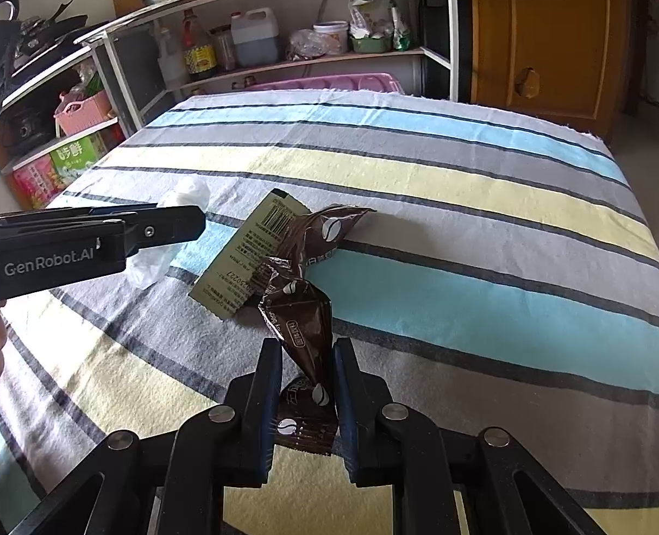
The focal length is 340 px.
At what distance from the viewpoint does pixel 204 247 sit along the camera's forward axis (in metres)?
0.200

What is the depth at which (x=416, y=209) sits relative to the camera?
8.00 inches

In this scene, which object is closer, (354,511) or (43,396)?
(354,511)

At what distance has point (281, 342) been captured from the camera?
0.121 m

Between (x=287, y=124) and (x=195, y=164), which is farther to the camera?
(x=287, y=124)

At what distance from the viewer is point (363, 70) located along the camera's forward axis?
108.3 cm

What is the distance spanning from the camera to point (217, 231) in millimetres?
209

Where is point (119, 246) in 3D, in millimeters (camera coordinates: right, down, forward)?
(-68, -7, 94)

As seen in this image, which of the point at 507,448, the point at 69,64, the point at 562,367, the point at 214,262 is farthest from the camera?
the point at 69,64

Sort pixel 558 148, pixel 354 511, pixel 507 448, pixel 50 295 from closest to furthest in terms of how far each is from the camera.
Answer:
1. pixel 507 448
2. pixel 354 511
3. pixel 50 295
4. pixel 558 148

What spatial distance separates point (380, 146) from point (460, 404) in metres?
0.211

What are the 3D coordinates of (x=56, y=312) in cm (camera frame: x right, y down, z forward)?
(-18.7, 3.1, 17.3)

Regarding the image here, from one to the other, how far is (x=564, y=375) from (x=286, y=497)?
0.420ft

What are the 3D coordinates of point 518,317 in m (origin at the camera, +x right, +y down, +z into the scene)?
(0.092, 0.024, 0.143)

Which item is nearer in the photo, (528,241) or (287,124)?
(528,241)

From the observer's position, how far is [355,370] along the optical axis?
0.328 ft

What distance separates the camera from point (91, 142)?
0.893 metres

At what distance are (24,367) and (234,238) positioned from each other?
17.0 cm

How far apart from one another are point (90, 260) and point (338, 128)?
0.259 metres

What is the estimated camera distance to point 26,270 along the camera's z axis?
0.218ft

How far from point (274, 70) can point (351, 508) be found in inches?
50.45

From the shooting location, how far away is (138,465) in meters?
0.058

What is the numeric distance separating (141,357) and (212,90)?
125.9cm
